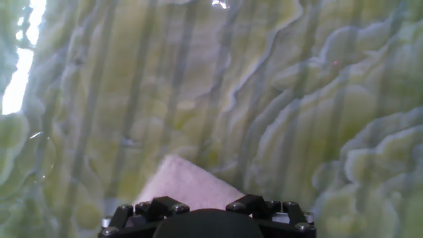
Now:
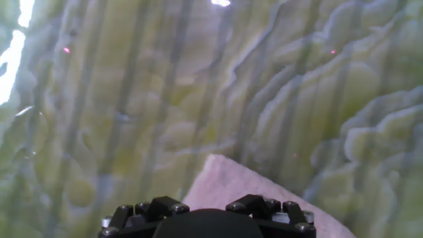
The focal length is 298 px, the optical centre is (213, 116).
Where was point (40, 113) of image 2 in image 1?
[48, 139]
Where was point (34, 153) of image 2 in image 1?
[43, 177]
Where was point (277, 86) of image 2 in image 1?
[277, 110]
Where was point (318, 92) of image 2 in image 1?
[317, 114]
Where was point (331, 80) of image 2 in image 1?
[329, 102]
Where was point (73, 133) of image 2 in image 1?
[79, 158]
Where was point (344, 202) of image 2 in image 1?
[345, 223]
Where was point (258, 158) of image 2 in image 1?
[259, 180]
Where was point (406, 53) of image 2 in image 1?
[402, 75]
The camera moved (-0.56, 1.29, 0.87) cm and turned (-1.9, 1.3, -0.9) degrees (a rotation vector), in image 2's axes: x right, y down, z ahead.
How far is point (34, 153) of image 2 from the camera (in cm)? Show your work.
Same point in image 1: (43, 177)
Lens distortion: small
Without the rotation = (43, 177) rotated by (1.9, -1.3, 0.9) degrees = (34, 165)
Disparity in y = 165 - 153 = 12 px
Pixels from centre = 165 - 116 = 49 px
Depth = (focal length × move down - pixels from centre × move ahead) / disparity = (298 × 1.29 - 49 × 0.87) / 12 = (384.42 - 42.63) / 12 = 341.79 / 12 = 28.5 cm
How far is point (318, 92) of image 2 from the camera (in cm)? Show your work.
Same point in image 1: (317, 114)
Lens distortion: small
Without the rotation = (317, 114) rotated by (1.9, -1.3, 0.9) degrees = (310, 106)
Disparity in y = 106 - 92 = 14 px
Pixels from centre = 106 - 116 = -10 px
Depth = (focal length × move down - pixels from centre × move ahead) / disparity = (298 × 1.29 - (-10) × 0.87) / 14 = (384.42 - (-8.7)) / 14 = 393.12 / 14 = 28.1 cm
